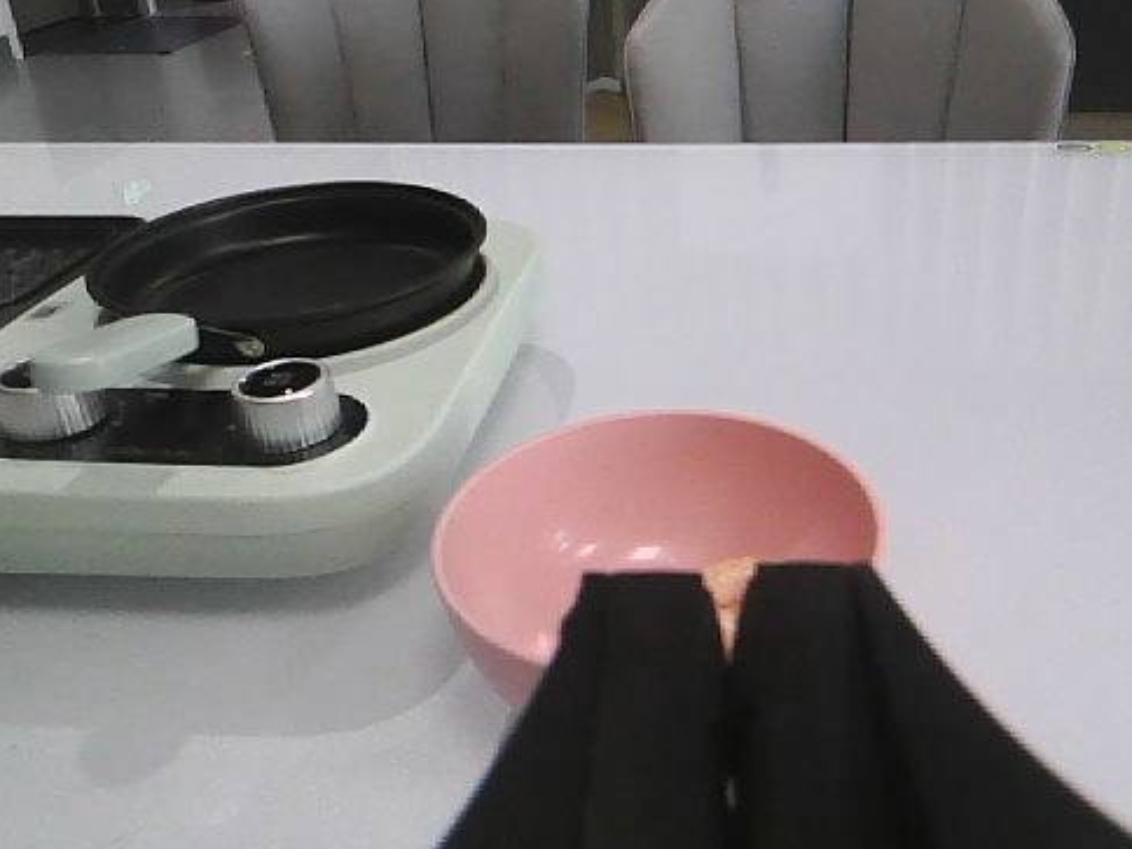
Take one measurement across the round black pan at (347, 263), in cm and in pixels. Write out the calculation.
Actual size ≈ 15.3 cm
Edges: (95, 296), (478, 250)
Size in pixels = sqrt((478 - 95)^2 + (296 - 250)^2) = 386 px
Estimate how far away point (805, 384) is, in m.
0.541
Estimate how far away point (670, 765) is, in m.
0.082
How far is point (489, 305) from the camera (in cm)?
48.6
